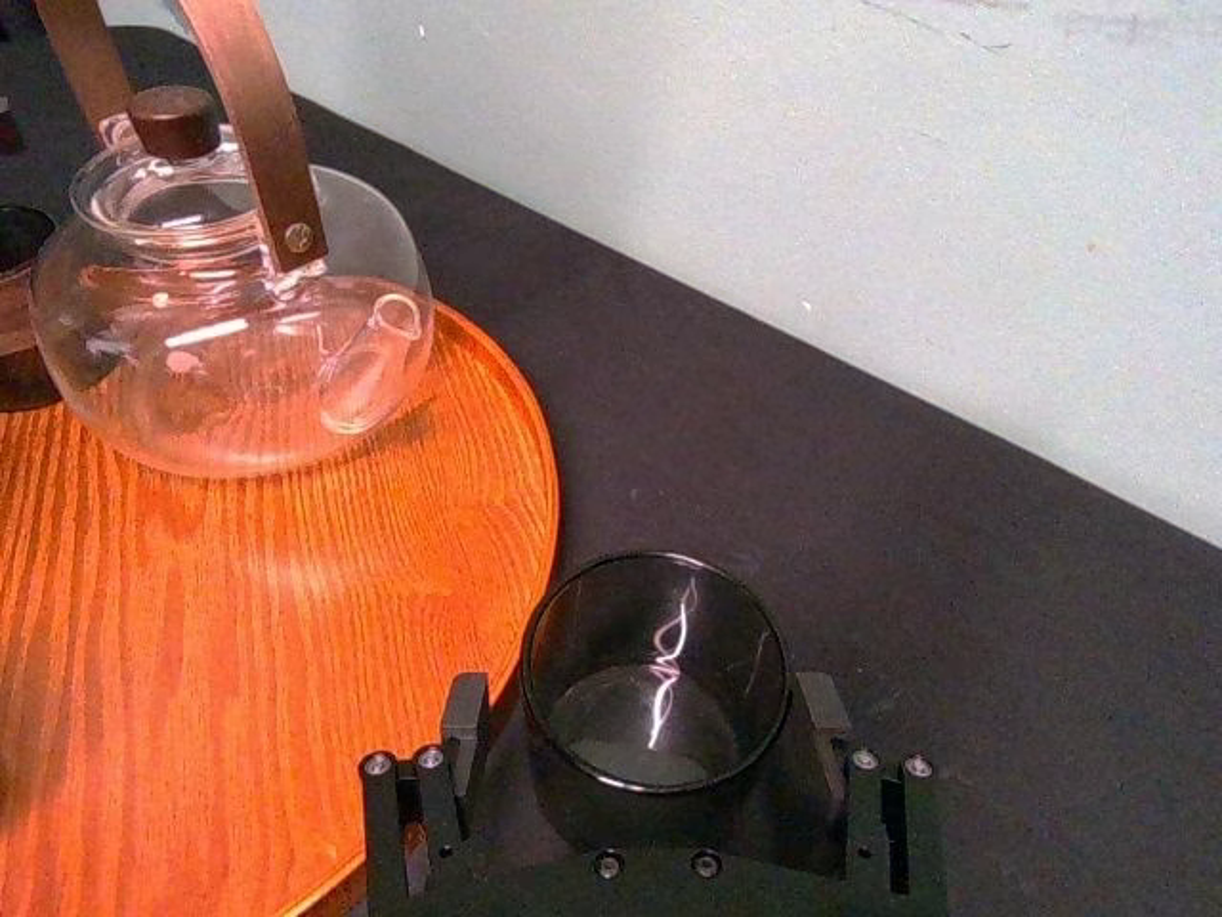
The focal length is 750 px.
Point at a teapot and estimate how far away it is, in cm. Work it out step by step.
Pixel: (231, 310)
Opposite edges: (52, 238), (411, 238)
Span in the image = 411 − 52 = 359 px
Actual span ≈ 12.4 cm
Distance from the camera = focal length × actual span / span in the image = 750 × 12.4 / 359 = 25.9 cm
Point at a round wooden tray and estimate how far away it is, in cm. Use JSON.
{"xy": [214, 640], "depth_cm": 23.8}
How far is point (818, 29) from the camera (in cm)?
29.7
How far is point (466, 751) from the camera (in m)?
0.158
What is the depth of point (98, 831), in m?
0.197
